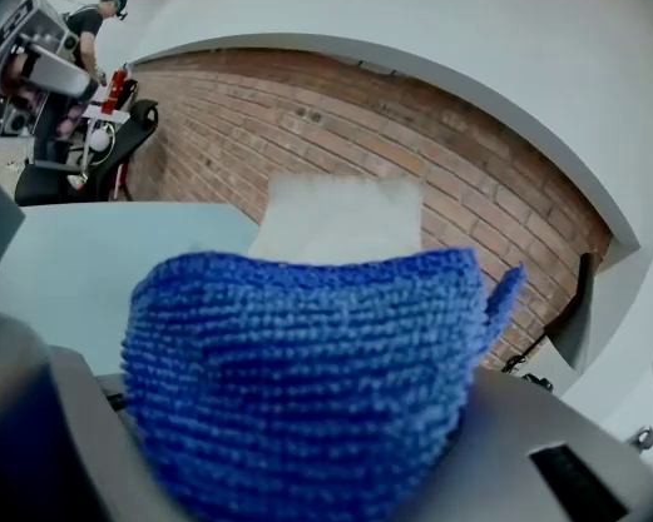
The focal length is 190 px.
more distant: the spot at pixel (199, 103) or the spot at pixel (392, 172) ... the spot at pixel (199, 103)
the spot at pixel (288, 89) depth (from camera) ... 532 millimetres
camera range to the spot at pixel (488, 117) ... 323 millimetres
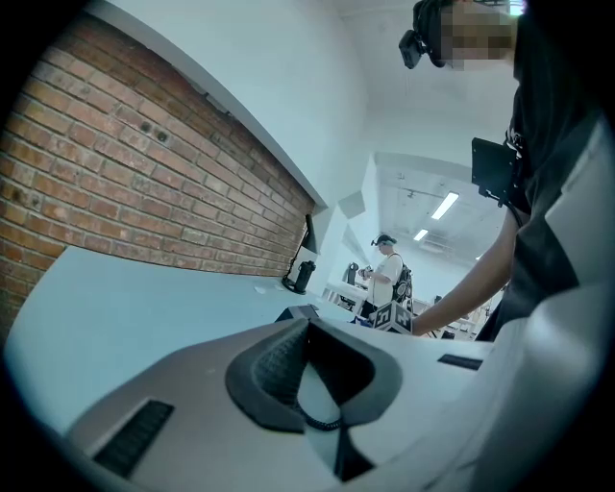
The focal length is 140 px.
more distant: the spot at pixel (399, 137) or the telephone at pixel (295, 312) ... the spot at pixel (399, 137)
the spot at pixel (320, 275) depth (from camera) ... 1287 millimetres
camera range to the spot at pixel (423, 326) ... 261 millimetres
